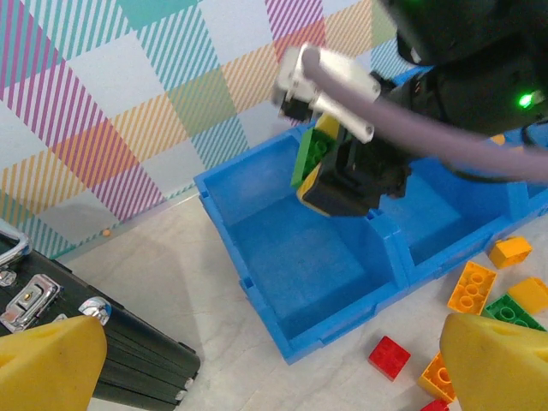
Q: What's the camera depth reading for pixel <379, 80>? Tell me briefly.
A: About 26.9 cm from the camera.
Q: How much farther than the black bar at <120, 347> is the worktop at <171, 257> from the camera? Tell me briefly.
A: 24.5 cm more distance.
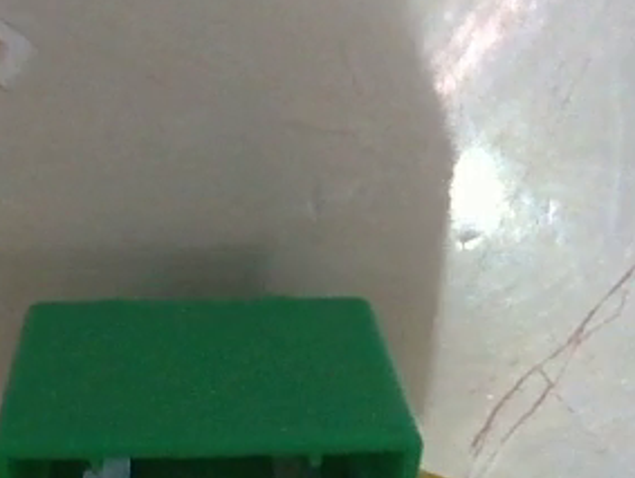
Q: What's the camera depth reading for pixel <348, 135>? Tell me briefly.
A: About 8.7 cm from the camera.
